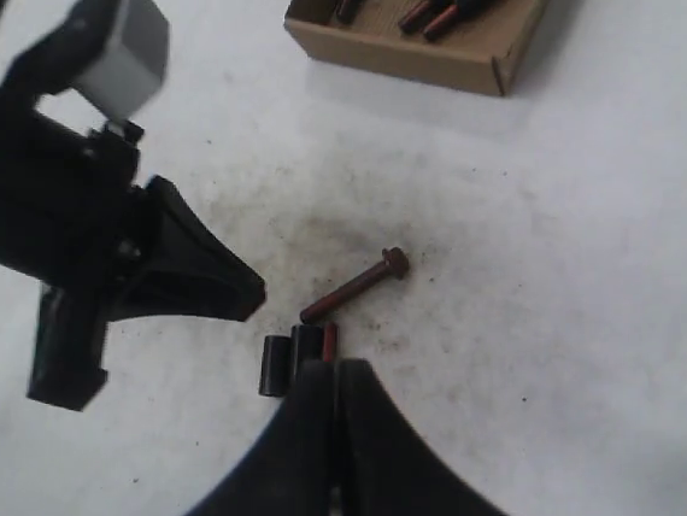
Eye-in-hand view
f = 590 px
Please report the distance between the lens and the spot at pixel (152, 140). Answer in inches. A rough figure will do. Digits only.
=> 18
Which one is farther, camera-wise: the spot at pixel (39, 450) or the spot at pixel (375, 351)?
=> spot at pixel (39, 450)
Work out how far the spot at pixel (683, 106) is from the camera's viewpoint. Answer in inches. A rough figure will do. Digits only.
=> 13
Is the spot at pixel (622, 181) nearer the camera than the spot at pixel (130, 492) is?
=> Yep
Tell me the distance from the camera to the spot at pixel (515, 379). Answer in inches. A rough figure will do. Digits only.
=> 12
